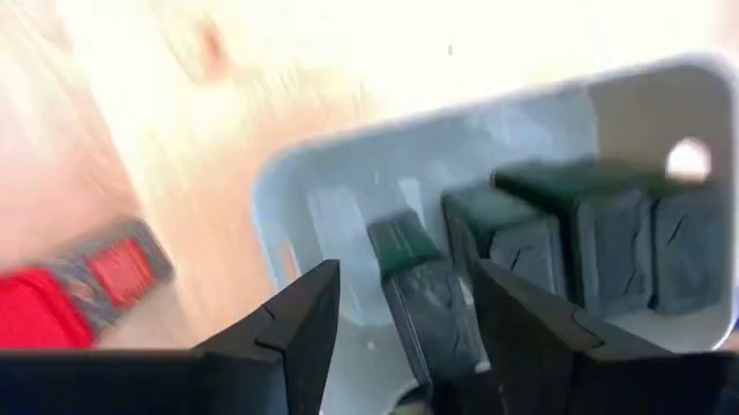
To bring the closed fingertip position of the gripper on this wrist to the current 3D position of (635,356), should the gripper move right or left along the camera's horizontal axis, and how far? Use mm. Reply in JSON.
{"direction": "right", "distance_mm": 27}

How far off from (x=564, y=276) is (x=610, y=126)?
0.122 metres

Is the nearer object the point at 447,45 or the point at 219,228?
the point at 447,45

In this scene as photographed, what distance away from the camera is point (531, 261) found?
0.503 ft

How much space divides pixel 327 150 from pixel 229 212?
0.232 feet

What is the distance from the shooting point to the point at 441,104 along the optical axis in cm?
21.7

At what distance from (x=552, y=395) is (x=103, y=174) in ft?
0.815

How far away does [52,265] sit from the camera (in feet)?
0.527

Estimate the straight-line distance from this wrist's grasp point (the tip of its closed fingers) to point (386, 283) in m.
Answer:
0.045

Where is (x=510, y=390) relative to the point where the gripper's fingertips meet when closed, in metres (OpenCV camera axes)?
(0.021, 0.023, -0.025)

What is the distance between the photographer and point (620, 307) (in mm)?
156

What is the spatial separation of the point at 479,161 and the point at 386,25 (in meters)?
0.094

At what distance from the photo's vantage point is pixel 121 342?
0.808ft

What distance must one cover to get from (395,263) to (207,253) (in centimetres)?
13.6

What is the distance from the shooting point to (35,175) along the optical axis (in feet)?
0.713

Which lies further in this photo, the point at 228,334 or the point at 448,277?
the point at 448,277

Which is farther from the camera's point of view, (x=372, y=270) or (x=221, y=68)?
(x=372, y=270)

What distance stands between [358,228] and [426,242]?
0.241ft

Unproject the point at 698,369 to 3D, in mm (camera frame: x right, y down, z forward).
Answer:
(37, 18, 42)

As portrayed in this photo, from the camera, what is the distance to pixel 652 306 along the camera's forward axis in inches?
6.19

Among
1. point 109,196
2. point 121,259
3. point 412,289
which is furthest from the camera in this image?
point 109,196

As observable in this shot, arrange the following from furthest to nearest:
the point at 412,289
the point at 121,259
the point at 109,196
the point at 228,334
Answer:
the point at 109,196, the point at 121,259, the point at 412,289, the point at 228,334

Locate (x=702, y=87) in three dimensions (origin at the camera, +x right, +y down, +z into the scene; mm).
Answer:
(196, -71, 221)

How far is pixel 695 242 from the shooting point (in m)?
0.151

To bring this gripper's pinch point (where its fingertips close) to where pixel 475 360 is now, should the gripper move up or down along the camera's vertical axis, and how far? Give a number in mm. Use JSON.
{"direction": "down", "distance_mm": 47}

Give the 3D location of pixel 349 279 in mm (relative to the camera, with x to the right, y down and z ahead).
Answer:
(-14, 46, 241)

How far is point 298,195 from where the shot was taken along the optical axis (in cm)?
22.7
